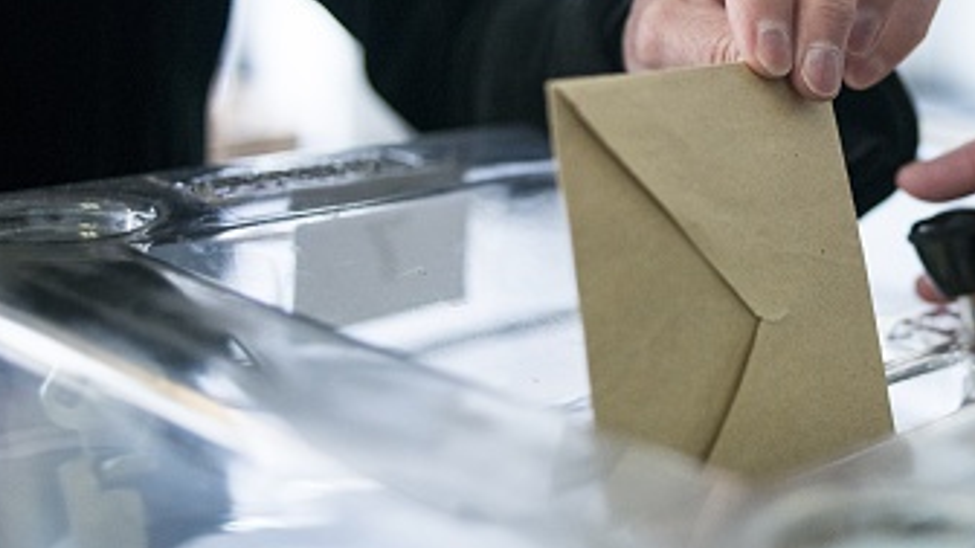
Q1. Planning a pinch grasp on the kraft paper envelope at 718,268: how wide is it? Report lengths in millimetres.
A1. 86

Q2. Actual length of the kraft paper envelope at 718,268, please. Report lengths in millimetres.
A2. 126

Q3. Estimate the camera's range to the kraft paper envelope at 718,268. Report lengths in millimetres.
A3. 740

